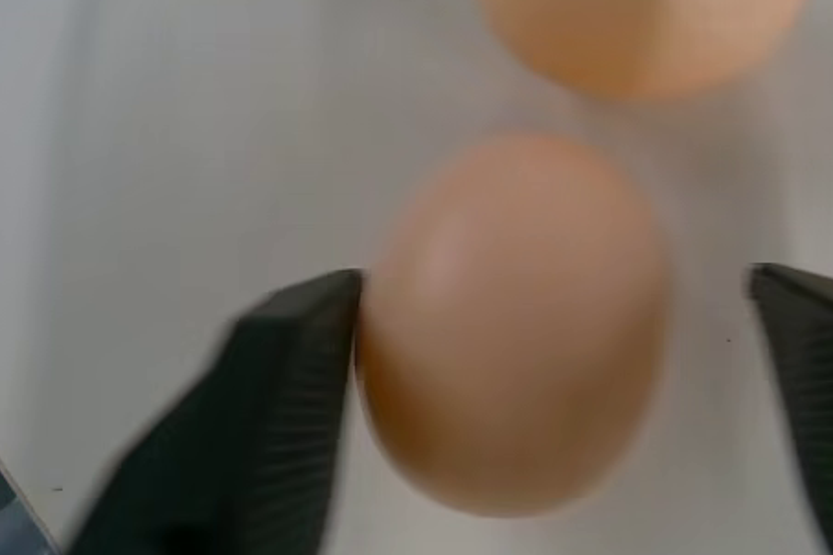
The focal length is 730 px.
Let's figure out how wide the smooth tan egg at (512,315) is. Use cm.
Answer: 3.8 centimeters
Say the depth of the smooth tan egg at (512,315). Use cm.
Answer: 8.1 centimeters
